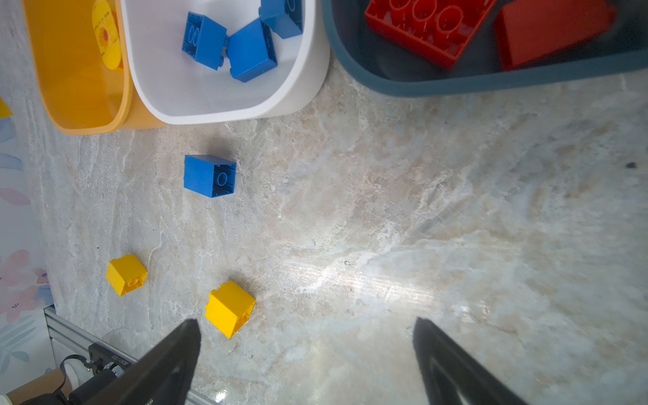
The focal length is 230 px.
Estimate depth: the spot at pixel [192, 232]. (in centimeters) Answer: ~28.5 cm.
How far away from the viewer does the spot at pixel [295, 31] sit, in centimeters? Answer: ~18.2 cm.
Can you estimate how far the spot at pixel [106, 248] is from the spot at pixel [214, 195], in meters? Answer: ~0.298 m.
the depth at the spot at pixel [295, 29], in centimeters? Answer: ~18.0 cm.
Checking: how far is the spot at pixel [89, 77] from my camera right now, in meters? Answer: ~0.281 m.
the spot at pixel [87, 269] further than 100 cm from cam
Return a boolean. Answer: False
